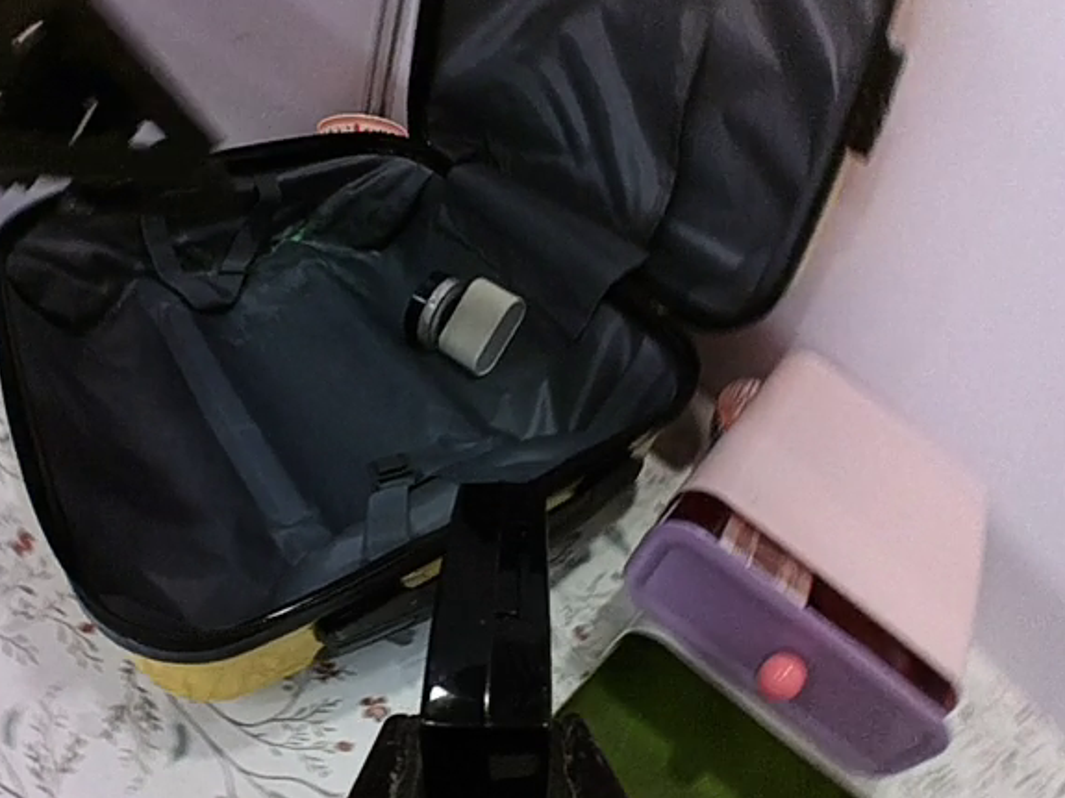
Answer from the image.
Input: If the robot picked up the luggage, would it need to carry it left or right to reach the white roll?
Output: right
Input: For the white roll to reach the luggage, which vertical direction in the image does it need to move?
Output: down
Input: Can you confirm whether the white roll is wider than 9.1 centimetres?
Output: No.
